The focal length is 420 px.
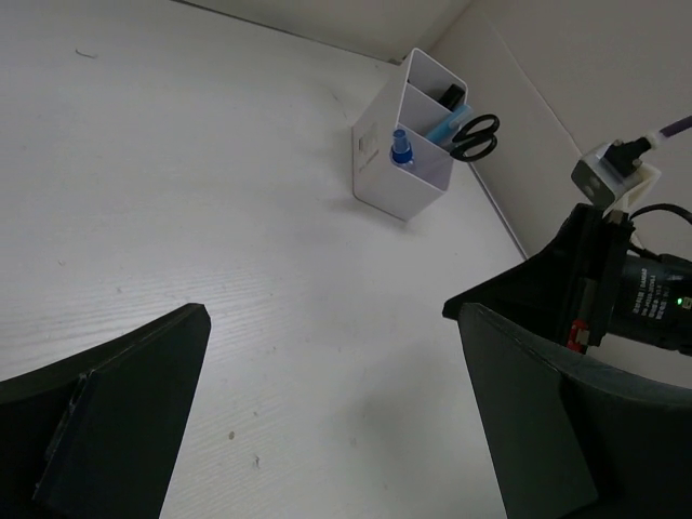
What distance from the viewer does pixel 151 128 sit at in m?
0.397

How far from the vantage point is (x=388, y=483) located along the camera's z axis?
0.363 m

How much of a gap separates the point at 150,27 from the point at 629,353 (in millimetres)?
820

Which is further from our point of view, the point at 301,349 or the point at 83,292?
the point at 301,349

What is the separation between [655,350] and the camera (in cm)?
65.9

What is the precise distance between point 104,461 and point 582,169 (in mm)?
336

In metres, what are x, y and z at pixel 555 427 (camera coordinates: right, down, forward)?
(0.040, 0.032, 0.082)

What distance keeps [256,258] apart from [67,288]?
0.503 feet

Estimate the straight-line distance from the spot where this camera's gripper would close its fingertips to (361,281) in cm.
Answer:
31.5

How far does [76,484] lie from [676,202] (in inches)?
30.21

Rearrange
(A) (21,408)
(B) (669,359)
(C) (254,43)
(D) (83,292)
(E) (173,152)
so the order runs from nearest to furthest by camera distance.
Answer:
(A) (21,408), (D) (83,292), (E) (173,152), (C) (254,43), (B) (669,359)

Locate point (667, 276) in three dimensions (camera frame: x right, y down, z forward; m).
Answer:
(0.203, 0.007, 0.266)

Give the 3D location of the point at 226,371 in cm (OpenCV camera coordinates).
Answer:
(-9.5, 8.2, 32.9)

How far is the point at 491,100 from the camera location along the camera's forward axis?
0.784m

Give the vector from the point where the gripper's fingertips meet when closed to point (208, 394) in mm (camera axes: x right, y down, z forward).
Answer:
(-99, 79, 163)

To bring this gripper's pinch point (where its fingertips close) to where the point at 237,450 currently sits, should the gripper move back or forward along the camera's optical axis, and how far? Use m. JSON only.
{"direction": "forward", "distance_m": 0.156}

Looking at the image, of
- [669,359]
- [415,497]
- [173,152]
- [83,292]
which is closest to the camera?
[83,292]

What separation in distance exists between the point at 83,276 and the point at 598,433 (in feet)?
1.076

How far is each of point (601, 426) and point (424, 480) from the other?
36.4 centimetres

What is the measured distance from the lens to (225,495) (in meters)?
0.287

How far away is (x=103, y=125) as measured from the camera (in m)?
0.367

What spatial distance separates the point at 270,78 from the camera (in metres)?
0.542

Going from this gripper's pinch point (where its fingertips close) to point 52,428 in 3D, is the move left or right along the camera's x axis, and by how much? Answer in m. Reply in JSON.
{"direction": "left", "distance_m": 0.045}

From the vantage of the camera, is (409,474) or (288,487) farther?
(409,474)

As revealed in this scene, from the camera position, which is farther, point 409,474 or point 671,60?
point 671,60

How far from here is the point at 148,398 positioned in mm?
106

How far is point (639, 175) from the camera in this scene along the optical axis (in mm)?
288
